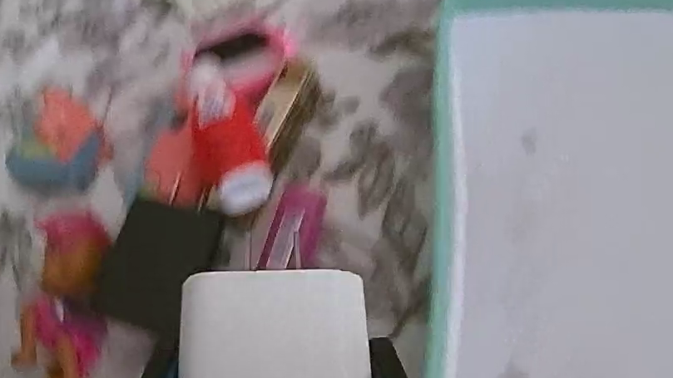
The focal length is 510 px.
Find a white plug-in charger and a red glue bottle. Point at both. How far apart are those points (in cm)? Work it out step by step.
White plug-in charger: pixel (275, 346), depth: about 10.7 cm
Red glue bottle: pixel (229, 151), depth: about 19.0 cm
Offset in the image plane: about 5.4 cm
Depth offset = 19.0 - 10.7 = 8.3 cm
Straight-line distance = sqrt(offset in the image plane^2 + depth offset^2) = sqrt(5.4^2 + 8.3^2) = 9.9 cm
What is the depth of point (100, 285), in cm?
18.1
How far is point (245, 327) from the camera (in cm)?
10.8
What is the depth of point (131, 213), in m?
0.195
